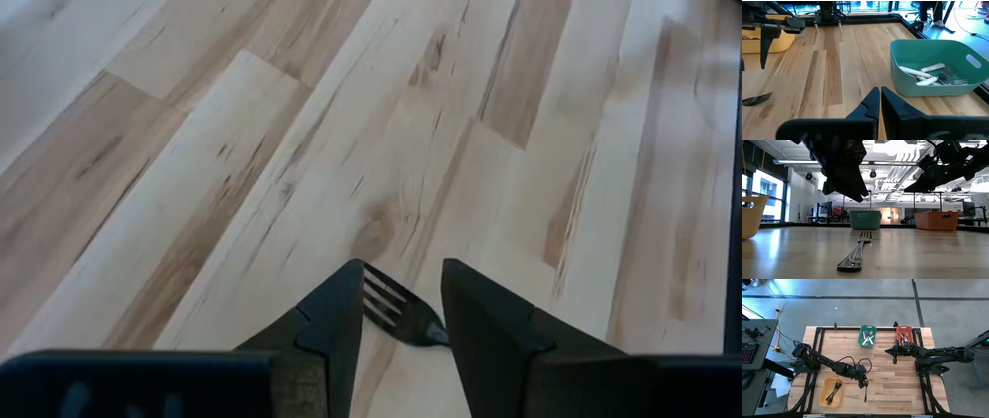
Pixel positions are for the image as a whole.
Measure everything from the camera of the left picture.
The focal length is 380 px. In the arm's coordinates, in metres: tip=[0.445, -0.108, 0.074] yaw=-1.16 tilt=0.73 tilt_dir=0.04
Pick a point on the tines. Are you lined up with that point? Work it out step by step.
Tines: pixel (386, 298)
Where the gripper would land, going straight down: (344, 302)
Error right in the picture: about 0.021 m
Error up in the picture: about 0.002 m
Picture right, in the arm's axes = (cos(yaw), sin(yaw)) = (cos(-1.16), sin(-1.16)) = (0.399, -0.917)
Picture up, in the arm's axes = (-sin(yaw), cos(yaw)) = (0.917, 0.399)
Move = error right * picture right + error up * picture up = 0.021 * (0.399, -0.917) + 0.002 * (0.917, 0.399) = (0.010, -0.018) m
Goal = tip + move = (0.445, -0.108) + (0.010, -0.018) = (0.455, -0.126) m
Distance to move = sqrt(0.010^2 + (-0.018)^2) = 0.021 m
Lined up (within 0.02 m)? 0.021 >= 0.02, so no
